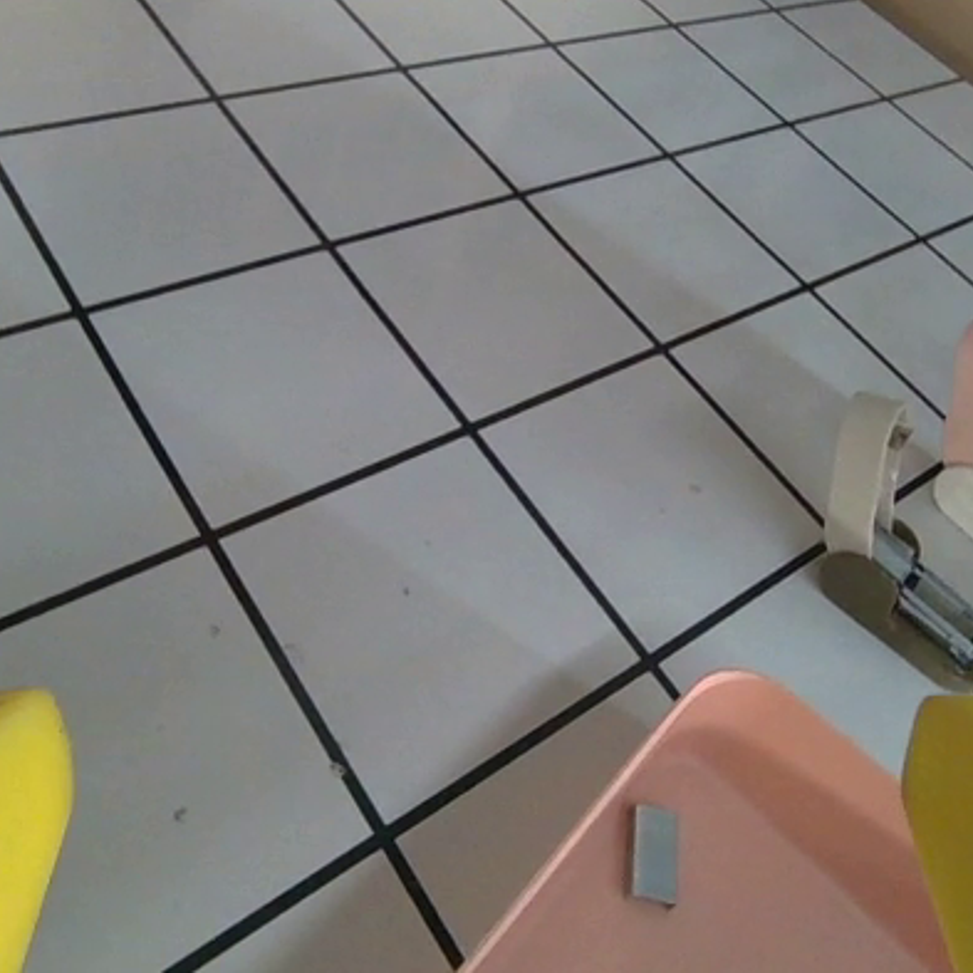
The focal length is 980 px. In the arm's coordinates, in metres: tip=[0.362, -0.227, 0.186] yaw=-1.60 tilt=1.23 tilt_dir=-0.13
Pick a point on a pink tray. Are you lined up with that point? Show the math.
Pink tray: at (776, 778)
Where the gripper would land, going straight down: below the image
Error right in the image ≈ 0.128 m
Error up in the image ≈ 0.070 m
Image right, in the arm's axes = (cos(yaw), sin(yaw)) = (cos(-1.60), sin(-1.60)) = (-0.029, -1.000)
Image up, in the arm's axes = (-sin(yaw), cos(yaw)) = (1.000, -0.029)
Move = error right · image right + error up · image up = 0.128 · (-0.029, -1.000) + 0.070 · (1.000, -0.029) = (0.066, -0.130) m
Target = tip + move = (0.362, -0.227) + (0.066, -0.130) = (0.428, -0.357) m
Distance to move = √(0.066² + (-0.130)²) = 0.146 m
Lined up (within 0.02 m)? 0.146 ≥ 0.02, so no
